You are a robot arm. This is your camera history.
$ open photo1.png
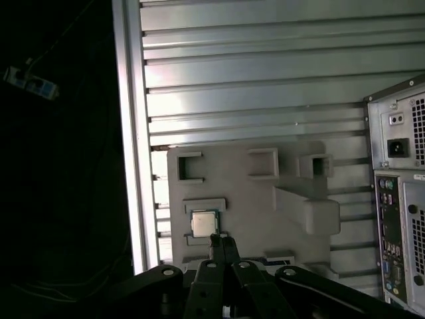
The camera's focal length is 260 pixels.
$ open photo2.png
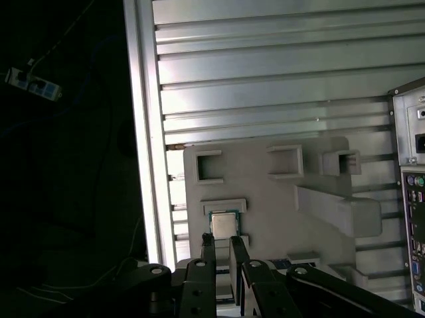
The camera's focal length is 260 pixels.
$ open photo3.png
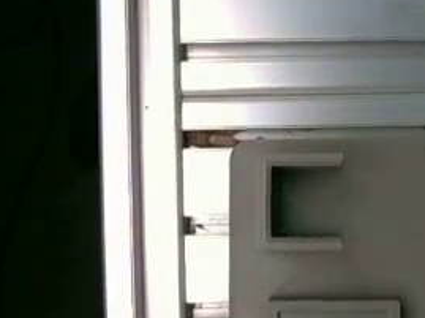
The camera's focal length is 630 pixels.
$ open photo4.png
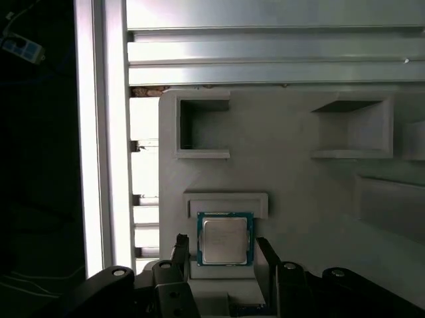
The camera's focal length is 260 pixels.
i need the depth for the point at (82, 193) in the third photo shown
115.5 cm
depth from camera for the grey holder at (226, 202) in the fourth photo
17.9 cm
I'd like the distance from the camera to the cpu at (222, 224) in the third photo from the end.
32.9 cm
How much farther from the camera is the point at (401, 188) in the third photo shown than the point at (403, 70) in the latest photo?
8.2 cm
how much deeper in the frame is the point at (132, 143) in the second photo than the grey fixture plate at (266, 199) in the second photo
82.5 cm
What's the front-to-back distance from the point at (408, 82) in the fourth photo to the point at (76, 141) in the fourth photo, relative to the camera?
82.1 cm
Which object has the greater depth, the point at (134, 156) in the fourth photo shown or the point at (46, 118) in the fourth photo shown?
the point at (46, 118) in the fourth photo shown
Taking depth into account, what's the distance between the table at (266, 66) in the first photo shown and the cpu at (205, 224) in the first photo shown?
23.2 cm
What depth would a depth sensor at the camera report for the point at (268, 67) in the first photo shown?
36.5 cm
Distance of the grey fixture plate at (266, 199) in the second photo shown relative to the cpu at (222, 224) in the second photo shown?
6.6 cm
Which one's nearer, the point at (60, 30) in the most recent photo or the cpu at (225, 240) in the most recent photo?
the cpu at (225, 240) in the most recent photo
